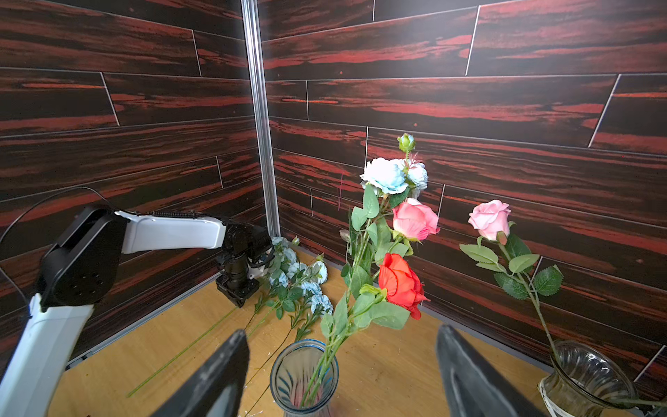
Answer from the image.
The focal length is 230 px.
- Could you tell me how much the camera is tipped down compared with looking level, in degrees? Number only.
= 26
